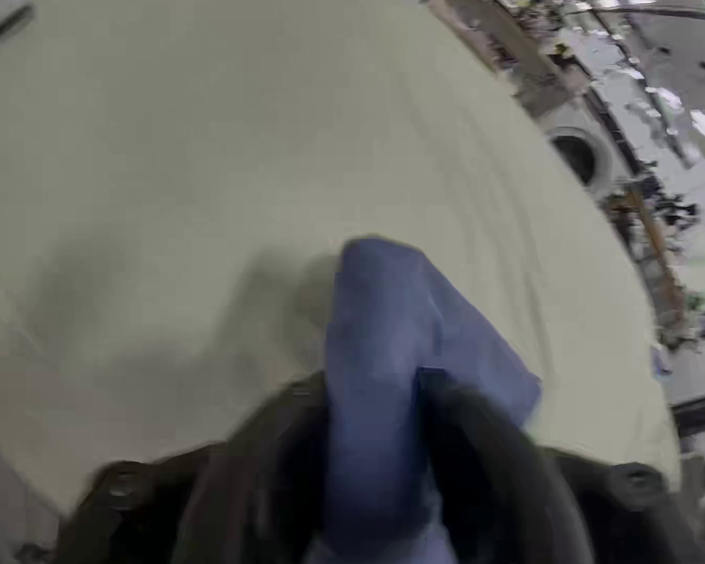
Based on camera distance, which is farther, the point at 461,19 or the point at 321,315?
the point at 461,19

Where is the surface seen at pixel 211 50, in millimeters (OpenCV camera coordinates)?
(-127, -190, 184)

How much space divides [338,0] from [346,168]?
345mm

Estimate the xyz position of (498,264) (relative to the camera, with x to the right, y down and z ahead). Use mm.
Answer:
(166, -17, 314)

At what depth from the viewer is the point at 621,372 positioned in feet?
1.641

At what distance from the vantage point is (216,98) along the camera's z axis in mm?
182

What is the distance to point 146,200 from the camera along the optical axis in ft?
0.476

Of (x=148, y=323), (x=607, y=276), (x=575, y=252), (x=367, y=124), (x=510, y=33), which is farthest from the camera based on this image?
(x=510, y=33)

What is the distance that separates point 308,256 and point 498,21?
1.561 m

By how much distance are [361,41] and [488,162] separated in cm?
25.6

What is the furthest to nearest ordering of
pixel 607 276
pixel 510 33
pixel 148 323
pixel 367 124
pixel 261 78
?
pixel 510 33 > pixel 607 276 > pixel 367 124 > pixel 261 78 > pixel 148 323

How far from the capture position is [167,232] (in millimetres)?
150

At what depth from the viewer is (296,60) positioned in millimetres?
235

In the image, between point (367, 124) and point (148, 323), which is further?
point (367, 124)

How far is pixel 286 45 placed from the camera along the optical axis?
0.234 metres

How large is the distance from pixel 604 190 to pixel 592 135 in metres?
0.352

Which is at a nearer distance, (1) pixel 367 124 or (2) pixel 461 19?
(1) pixel 367 124

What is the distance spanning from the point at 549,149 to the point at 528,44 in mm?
767

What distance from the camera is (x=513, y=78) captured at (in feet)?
4.343

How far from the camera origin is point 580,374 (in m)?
0.373

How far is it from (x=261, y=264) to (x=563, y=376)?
0.411 metres

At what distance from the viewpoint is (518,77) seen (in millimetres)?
1302

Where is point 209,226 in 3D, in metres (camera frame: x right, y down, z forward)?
(-0.087, -0.031, 0.165)
